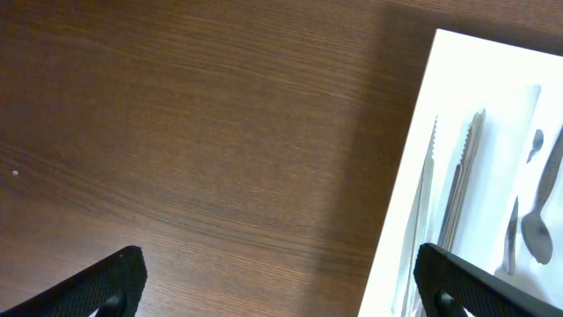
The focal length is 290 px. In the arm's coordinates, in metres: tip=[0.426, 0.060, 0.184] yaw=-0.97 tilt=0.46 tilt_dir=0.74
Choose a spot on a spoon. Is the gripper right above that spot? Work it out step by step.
Spoon: pixel (537, 236)
Where the gripper would land: (294, 191)
Gap right in the picture ≈ 0.232 m
Gap up in the picture ≈ -0.039 m
Picture right, in the arm's axes = (cos(yaw), sin(yaw)) = (cos(-0.97), sin(-0.97)) = (0.565, -0.825)
Picture up, in the arm's axes = (-sin(yaw), cos(yaw)) = (0.825, 0.565)
Move = gap right × picture right + gap up × picture up = 0.232 × (0.565, -0.825) + (-0.039) × (0.825, 0.565) = (0.099, -0.213) m
New position = tip + move = (0.426, 0.060) + (0.099, -0.213) = (0.525, -0.153) m
Length of the move = √(0.099² + (-0.213)²) = 0.235 m
Lined up (within 0.02 m)? 0.235 ≥ 0.02, so no
